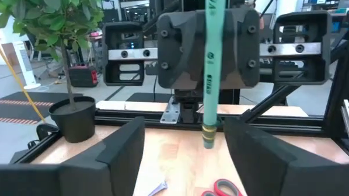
In gripper-forward terms, how far away is the potted green plant located at (55, 22) from the tips?
Options: 0.17 meters | 0.30 meters
0.30 meters
How would the gripper need to translate, in its own coordinates, for its tips to touch the green pencil located at (211, 62)?
Options: 0.01 meters right; 0.04 meters up; 0.01 meters back | 0.01 meters right; 0.04 meters down; 0.01 meters back
0.01 meters right; 0.04 meters up; 0.01 meters back
In the gripper's camera frame: up or down to point at the potted green plant located at (55, 22)?
Options: up | down
up
